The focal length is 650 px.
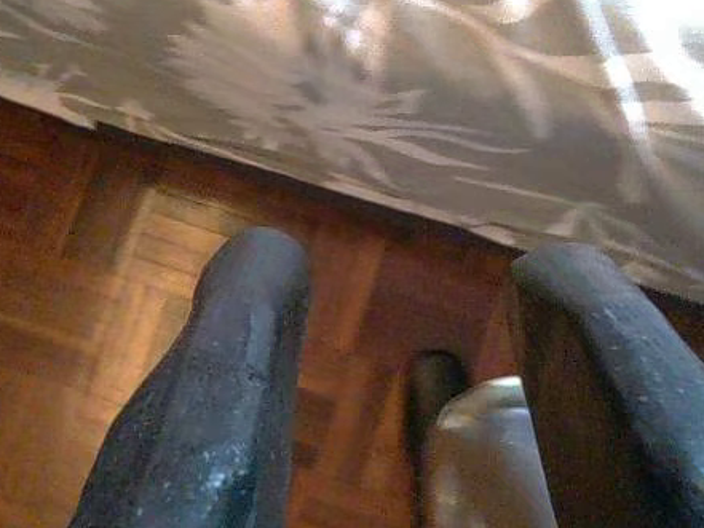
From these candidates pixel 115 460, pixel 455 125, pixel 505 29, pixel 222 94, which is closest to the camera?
pixel 115 460

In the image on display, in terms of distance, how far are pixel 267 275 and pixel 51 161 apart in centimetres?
71.4

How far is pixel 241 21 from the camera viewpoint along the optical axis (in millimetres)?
305

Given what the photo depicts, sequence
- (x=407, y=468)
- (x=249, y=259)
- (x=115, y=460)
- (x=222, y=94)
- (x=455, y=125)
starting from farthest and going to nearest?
1. (x=407, y=468)
2. (x=222, y=94)
3. (x=455, y=125)
4. (x=249, y=259)
5. (x=115, y=460)

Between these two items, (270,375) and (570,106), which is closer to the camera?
(270,375)

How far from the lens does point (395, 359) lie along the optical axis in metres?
0.68

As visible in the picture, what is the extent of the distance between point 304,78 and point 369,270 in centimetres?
38.1

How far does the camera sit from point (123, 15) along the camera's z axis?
325 millimetres

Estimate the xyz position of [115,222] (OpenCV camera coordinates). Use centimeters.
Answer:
(-25.9, -4.5, 70.0)

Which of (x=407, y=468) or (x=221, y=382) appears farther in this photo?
(x=407, y=468)

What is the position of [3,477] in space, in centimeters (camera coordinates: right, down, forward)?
(-36.9, 22.6, 69.0)

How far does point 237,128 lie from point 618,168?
0.24m

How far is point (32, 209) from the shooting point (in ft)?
2.32

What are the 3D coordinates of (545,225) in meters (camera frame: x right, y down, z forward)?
(0.126, -0.025, 0.417)

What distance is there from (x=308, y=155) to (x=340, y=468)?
1.239 feet

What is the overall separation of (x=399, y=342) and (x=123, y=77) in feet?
1.30

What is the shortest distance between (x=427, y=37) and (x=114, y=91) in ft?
0.80

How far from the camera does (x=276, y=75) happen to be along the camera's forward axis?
12.95 inches

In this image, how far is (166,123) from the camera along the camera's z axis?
45.2 centimetres

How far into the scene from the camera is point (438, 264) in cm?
68.2

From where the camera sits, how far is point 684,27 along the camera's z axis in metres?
0.27

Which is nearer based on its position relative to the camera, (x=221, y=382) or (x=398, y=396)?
(x=221, y=382)

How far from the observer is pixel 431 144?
35.3cm
